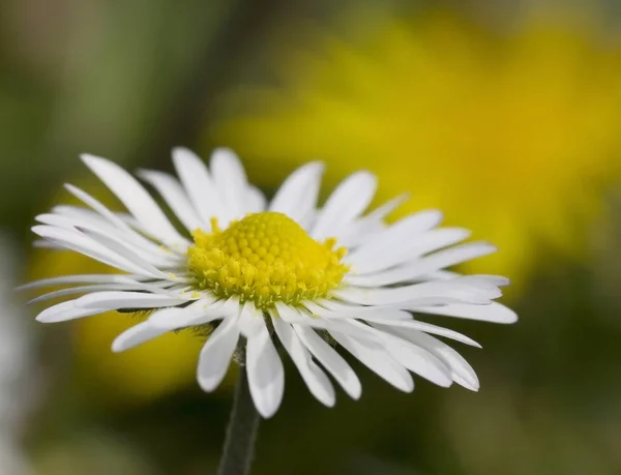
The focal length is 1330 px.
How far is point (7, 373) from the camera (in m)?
0.09
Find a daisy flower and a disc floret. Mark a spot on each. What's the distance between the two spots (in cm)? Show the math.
Daisy flower: at (273, 276), depth ≈ 6.1 cm
Disc floret: at (265, 261), depth ≈ 6.2 cm
Difference across the image ≈ 0.1 cm
Depth difference = 6.2 − 6.1 = 0.1 cm
Distance = √(difference across the image² + depth difference²) = √(0.1² + 0.1²) = 0.1 cm
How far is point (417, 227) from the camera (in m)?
0.07
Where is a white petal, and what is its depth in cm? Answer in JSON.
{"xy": [419, 293], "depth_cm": 6.0}
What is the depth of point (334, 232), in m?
0.07
